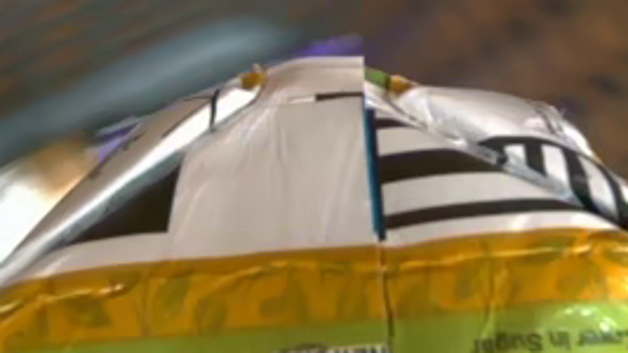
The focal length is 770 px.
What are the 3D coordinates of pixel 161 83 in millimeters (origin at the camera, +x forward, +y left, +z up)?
(400, 78, 49)

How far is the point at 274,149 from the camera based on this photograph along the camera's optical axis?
0.06 metres

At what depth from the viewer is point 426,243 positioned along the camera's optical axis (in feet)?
0.18

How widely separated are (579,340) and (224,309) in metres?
0.03

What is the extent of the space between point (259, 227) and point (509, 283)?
19 millimetres

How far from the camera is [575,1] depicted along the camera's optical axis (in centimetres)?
26.5

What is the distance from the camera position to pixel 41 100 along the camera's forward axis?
15.04 inches

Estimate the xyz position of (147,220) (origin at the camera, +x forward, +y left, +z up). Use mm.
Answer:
(59, 13, -3)

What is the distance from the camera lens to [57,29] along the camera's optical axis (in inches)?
12.47

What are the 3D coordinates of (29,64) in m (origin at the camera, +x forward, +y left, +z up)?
(0.337, 0.123, 0.049)

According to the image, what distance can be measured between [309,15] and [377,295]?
34.7 centimetres

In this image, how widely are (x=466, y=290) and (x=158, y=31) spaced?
0.33 metres

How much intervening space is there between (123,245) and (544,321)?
0.102 ft

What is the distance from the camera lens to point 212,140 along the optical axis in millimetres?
65

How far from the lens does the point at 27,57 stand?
1.075 feet

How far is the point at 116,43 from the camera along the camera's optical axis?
14.00 inches

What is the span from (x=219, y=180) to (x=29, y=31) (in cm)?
27.4

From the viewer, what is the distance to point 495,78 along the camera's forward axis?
0.31 meters
